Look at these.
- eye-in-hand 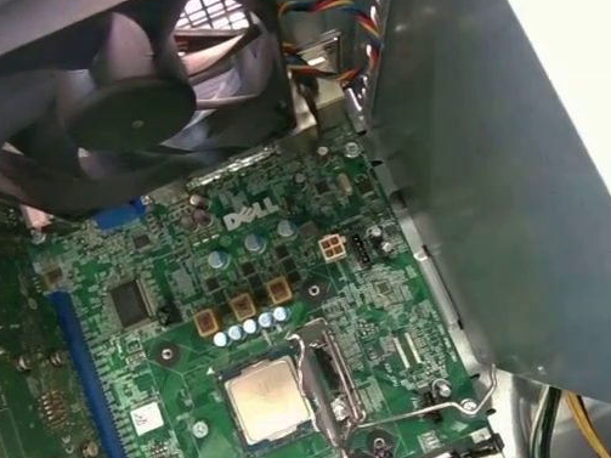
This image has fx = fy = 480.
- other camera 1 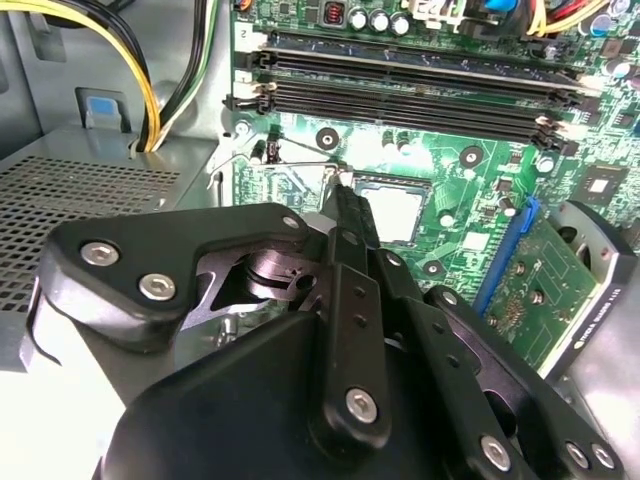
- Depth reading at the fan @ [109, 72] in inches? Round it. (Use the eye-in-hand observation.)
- 5 inches
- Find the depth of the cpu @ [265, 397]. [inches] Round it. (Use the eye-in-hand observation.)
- 8 inches
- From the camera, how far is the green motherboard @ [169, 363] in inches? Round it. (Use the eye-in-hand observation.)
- 9 inches
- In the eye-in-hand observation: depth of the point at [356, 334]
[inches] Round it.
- 9 inches
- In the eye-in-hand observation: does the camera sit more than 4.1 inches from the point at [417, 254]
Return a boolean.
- True
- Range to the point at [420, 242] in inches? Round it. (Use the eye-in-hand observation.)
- 9 inches
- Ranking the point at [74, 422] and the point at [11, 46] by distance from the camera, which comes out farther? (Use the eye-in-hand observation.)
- The point at [74, 422]
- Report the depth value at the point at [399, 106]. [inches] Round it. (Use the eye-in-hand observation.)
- 8 inches
